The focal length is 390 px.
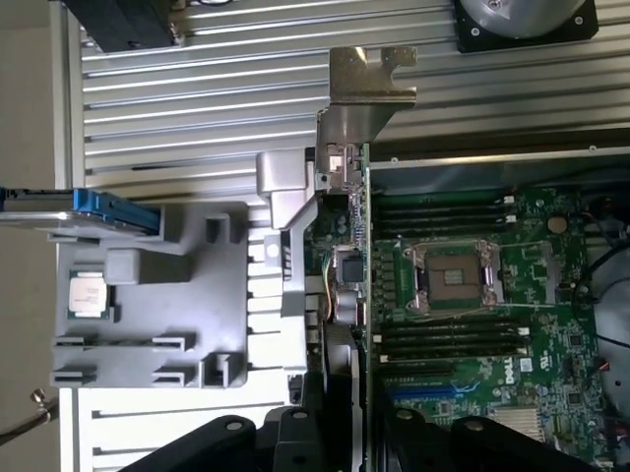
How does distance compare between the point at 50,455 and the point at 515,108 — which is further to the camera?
the point at 50,455

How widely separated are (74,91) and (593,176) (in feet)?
1.918

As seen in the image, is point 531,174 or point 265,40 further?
point 265,40

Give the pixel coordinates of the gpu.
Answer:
(346,281)

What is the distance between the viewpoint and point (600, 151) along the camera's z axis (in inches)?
10.47

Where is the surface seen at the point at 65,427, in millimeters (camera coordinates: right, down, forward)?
(-282, 212, 434)

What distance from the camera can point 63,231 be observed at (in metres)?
0.364

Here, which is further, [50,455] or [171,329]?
[50,455]

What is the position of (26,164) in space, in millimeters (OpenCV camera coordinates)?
(-1027, -271, 1366)

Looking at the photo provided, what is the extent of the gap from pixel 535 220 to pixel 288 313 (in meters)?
0.301

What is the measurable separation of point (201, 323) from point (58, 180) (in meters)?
0.244

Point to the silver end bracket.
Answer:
(366, 88)

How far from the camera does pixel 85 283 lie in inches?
16.74

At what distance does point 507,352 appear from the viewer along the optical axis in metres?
0.390

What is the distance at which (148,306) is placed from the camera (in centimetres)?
43.6

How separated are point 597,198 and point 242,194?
0.381m

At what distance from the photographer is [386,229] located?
417mm

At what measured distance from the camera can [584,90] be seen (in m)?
0.443

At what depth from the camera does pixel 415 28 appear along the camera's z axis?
0.462 metres
